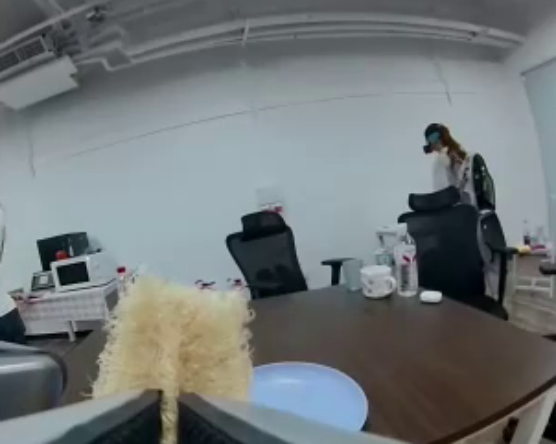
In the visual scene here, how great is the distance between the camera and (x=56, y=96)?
278.9 centimetres

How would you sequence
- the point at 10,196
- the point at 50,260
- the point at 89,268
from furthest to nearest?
the point at 10,196
the point at 50,260
the point at 89,268

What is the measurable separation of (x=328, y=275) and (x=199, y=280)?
1.473m

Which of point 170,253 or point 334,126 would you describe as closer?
point 170,253

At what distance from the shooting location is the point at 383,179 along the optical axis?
3599mm

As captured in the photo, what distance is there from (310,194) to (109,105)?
2.699 m

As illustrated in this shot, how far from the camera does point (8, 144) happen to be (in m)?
2.560

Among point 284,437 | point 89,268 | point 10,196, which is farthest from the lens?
point 10,196

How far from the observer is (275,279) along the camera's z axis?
6.892ft

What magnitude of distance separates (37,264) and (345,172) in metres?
4.012

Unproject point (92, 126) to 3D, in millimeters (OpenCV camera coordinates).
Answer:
(-2195, -1291, 2888)

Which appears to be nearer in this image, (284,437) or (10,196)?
(284,437)

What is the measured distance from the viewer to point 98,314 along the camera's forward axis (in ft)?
5.862

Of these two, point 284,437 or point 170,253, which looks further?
point 170,253

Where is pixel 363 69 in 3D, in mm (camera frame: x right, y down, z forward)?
(1251, -2013, 3784)

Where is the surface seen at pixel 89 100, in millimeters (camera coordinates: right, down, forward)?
(-2267, -1673, 2896)

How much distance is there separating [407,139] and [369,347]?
365.9 centimetres

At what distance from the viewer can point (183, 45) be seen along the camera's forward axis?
9.027 ft

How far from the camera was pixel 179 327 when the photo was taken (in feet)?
0.363

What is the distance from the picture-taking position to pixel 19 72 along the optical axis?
1.947m

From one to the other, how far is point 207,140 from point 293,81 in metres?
1.357

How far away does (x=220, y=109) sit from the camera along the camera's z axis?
3.292 m

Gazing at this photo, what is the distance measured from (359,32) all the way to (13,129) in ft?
15.767
